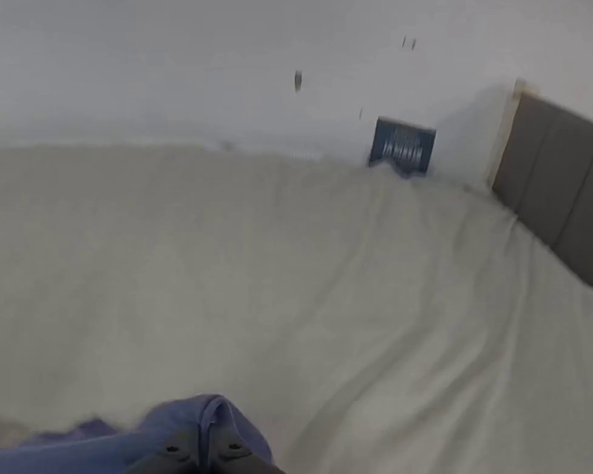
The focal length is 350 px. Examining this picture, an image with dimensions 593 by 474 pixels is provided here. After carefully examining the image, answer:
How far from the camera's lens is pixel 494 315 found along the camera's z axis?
40.5 centimetres

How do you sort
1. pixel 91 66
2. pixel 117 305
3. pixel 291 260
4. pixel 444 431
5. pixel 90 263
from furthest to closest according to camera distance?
pixel 91 66
pixel 291 260
pixel 90 263
pixel 117 305
pixel 444 431

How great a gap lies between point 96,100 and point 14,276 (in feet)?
2.303

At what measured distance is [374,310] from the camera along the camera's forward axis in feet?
1.246

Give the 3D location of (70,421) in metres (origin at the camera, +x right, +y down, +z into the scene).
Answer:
(-0.168, 0.141, 0.195)

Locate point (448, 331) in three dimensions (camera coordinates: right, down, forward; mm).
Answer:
(177, 99, 366)

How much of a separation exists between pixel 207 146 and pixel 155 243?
51.8cm

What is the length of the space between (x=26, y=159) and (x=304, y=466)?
858mm

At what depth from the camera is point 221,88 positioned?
83.9 cm

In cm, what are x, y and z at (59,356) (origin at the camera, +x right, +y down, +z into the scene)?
(-20.8, 10.5, 24.1)

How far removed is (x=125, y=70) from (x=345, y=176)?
0.630m

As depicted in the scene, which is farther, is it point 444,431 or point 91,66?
point 91,66

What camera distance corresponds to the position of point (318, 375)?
0.950ft

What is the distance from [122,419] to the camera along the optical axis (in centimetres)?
21.2

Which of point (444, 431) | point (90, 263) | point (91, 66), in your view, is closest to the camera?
point (444, 431)

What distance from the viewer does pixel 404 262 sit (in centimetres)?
48.1

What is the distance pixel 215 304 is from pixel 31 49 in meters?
0.976

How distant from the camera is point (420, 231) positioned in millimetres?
576

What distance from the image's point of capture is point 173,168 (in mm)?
656

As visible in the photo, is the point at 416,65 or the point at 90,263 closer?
the point at 90,263

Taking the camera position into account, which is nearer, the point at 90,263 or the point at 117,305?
the point at 117,305

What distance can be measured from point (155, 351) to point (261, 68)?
0.766m

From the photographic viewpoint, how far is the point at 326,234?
0.510m
